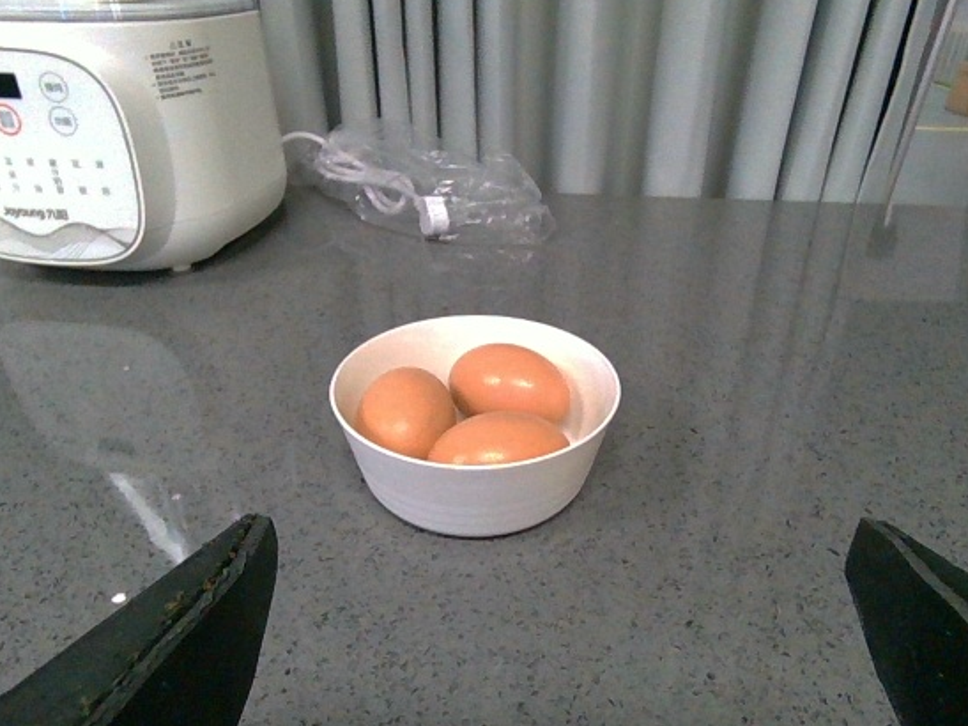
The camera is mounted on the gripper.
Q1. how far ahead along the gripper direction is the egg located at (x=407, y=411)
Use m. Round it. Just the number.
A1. 0.16

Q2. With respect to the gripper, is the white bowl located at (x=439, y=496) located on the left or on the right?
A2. left

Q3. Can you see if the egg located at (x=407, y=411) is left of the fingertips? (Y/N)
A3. Y

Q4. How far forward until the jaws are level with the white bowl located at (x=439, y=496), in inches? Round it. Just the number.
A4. 5

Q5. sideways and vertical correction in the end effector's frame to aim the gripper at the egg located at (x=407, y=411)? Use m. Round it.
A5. 0.04 left, then 0.08 down

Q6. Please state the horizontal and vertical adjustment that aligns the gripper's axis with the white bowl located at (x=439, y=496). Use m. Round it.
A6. 0.03 left, then 0.09 down

